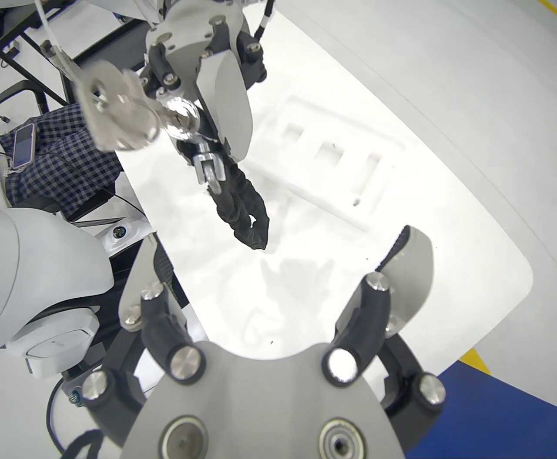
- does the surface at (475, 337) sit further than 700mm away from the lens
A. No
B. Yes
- A
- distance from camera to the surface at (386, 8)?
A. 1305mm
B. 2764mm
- A
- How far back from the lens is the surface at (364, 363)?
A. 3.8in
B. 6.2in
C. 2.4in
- C
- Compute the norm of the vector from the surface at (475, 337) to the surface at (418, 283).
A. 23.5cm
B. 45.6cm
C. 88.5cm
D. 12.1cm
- B
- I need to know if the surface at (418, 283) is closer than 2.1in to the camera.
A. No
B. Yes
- A
